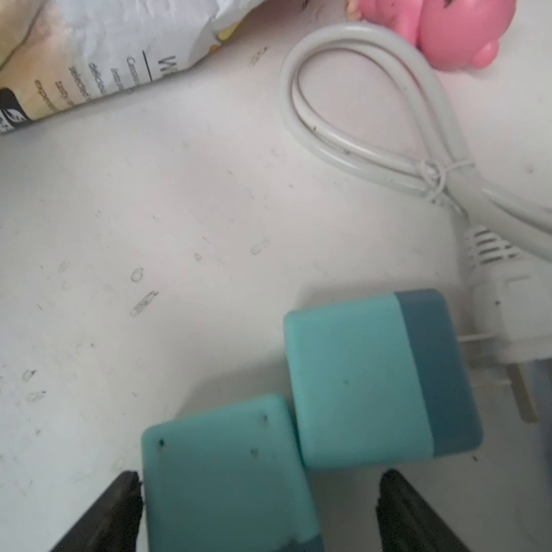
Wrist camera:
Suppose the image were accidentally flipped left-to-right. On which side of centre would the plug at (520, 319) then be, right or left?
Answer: left
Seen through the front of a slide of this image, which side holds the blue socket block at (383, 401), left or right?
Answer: right
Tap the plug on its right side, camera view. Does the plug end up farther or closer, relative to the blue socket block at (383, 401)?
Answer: closer
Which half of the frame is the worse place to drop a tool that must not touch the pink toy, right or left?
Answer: right
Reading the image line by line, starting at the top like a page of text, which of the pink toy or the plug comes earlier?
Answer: the pink toy
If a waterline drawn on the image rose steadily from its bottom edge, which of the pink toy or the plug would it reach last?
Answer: the pink toy
